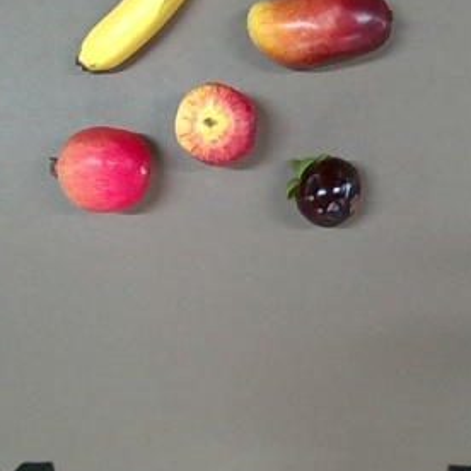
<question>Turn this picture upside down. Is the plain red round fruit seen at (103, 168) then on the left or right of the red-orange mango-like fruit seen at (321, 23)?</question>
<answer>Right</answer>
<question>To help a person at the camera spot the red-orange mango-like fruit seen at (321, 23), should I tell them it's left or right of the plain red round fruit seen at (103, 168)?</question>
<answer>Right</answer>
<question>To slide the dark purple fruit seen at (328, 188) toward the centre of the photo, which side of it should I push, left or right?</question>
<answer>Right</answer>
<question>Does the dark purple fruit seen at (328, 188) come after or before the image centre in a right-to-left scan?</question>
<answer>Before</answer>
